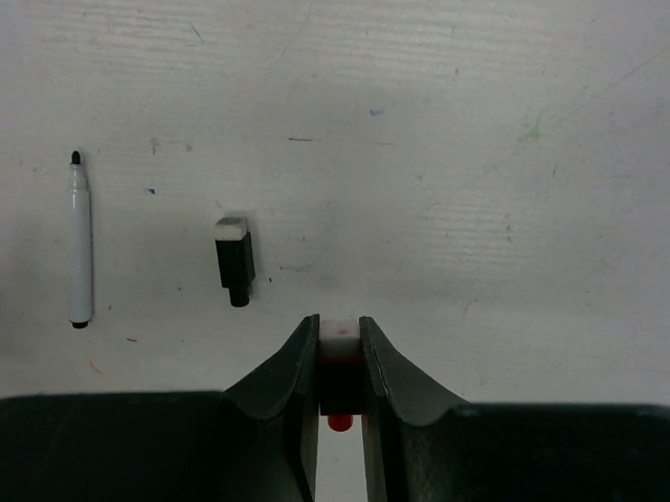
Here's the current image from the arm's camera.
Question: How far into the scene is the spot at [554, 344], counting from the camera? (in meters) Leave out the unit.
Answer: 0.195

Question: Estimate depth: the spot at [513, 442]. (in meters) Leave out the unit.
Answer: 0.032

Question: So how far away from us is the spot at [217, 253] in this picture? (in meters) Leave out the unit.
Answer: 0.178

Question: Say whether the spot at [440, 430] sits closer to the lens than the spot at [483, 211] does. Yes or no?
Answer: yes

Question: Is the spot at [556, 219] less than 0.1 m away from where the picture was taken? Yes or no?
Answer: no

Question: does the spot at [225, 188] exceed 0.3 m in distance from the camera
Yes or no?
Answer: no

